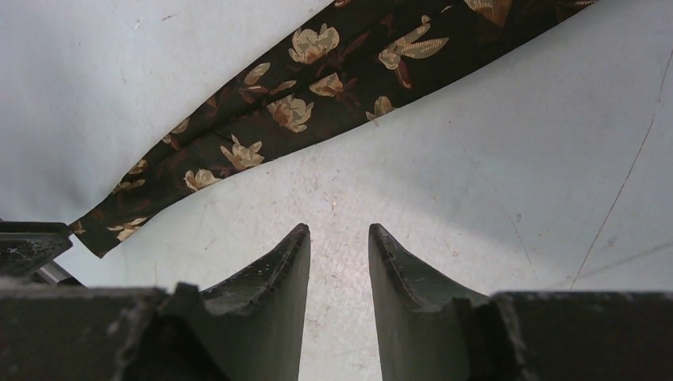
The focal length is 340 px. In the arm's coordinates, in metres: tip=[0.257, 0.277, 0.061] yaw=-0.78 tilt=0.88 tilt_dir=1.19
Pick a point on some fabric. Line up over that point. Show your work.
Fabric: pixel (379, 51)
Where the gripper would land: (378, 213)
Offset right in the picture ~ 0.005 m
Offset up in the picture ~ 0.087 m
Picture right, in the arm's axes = (cos(yaw), sin(yaw)) = (cos(-0.78), sin(-0.78)) = (0.711, -0.703)
Picture up, in the arm's axes = (-sin(yaw), cos(yaw)) = (0.703, 0.711)
Move = offset right * picture right + offset up * picture up = 0.005 * (0.711, -0.703) + 0.087 * (0.703, 0.711) = (0.065, 0.058) m
Goal = tip + move = (0.257, 0.277) + (0.065, 0.058) = (0.322, 0.335) m
Length of the move = sqrt(0.065**2 + 0.058**2) = 0.087 m
Already lined up (within 0.02 m)? 0.087 >= 0.02, so no
